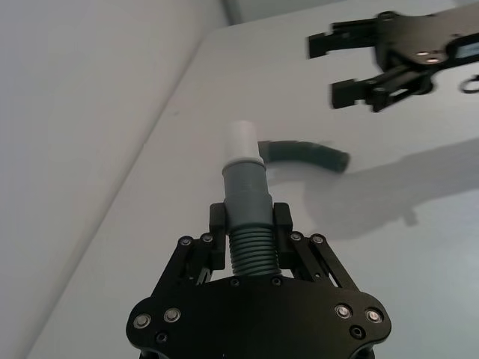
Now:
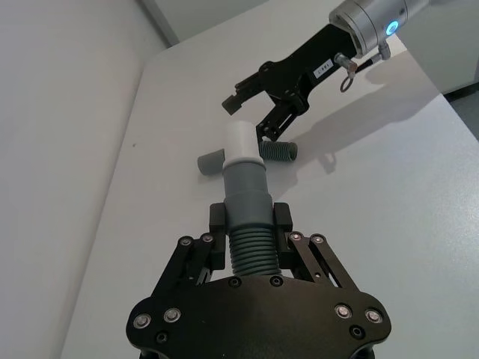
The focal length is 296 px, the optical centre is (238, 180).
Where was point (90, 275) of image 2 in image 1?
[107, 234]
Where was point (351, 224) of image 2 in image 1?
[391, 255]
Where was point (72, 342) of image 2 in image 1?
[76, 296]
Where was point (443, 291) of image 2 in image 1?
out of view
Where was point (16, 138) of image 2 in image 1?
[67, 79]
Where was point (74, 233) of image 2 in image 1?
[100, 188]
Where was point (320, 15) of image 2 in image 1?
hidden
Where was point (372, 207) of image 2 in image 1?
[419, 243]
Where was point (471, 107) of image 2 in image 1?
out of view
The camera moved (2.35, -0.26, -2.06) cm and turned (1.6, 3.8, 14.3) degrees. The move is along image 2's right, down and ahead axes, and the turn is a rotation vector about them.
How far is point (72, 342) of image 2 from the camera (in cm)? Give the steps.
Match in image 1: (76, 296)
Lens distortion: small
Corrected for the turn = (76, 296) rotated by (-1.6, -3.8, -14.3) degrees = (84, 351)
Shift in x = 84 - 72 = 12 px
Pixels from centre = 84 - 238 = -154 px
Depth = (focal length * move right - pixels from centre * move ahead) / shift = (296 * 2.35 - (-154) * (-2.06)) / 12 = (695.6 - 317.24) / 12 = 378.36 / 12 = 31.5 cm
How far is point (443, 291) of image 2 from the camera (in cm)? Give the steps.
Match in image 1: out of view, so can't triangulate
Depth by eye ≈ 24.4 cm
